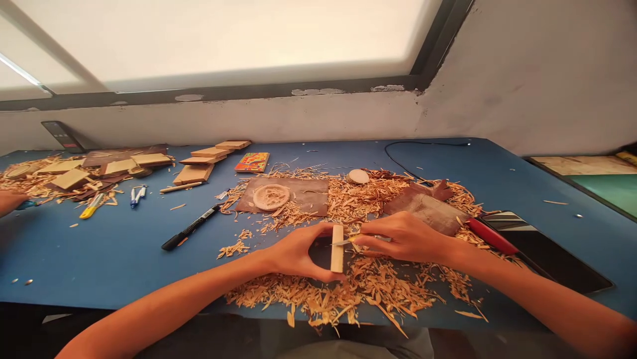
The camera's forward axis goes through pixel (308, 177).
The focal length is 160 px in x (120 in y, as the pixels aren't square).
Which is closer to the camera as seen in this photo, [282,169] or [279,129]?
[282,169]

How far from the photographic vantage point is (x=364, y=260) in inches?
11.34

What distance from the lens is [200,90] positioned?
47.1cm

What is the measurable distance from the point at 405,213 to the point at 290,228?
22.7 cm

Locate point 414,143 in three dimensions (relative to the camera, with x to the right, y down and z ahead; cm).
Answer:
(38.7, -16.6, 57.4)

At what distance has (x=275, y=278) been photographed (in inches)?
10.85

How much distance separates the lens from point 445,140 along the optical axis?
579mm

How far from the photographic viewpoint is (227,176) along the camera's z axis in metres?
0.49

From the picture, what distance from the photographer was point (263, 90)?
1.531 feet

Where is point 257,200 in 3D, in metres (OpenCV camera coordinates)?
(-0.129, 0.075, 0.393)

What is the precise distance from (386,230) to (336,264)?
0.09 metres

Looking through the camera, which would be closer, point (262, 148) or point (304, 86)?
point (304, 86)

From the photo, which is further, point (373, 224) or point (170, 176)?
point (170, 176)

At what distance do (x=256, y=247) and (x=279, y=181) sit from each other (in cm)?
21.6

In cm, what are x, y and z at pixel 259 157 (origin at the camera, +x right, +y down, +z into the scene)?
(-16.5, -9.2, 52.5)

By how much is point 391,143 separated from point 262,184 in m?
0.50

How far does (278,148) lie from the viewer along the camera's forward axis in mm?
591

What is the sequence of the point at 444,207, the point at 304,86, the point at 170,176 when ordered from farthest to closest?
1. the point at 170,176
2. the point at 304,86
3. the point at 444,207

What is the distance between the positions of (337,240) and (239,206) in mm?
265

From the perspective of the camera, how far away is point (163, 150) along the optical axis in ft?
2.04

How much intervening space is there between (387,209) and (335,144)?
0.36 meters

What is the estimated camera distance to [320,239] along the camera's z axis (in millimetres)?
324

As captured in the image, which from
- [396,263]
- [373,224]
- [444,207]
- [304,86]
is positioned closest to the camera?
[373,224]
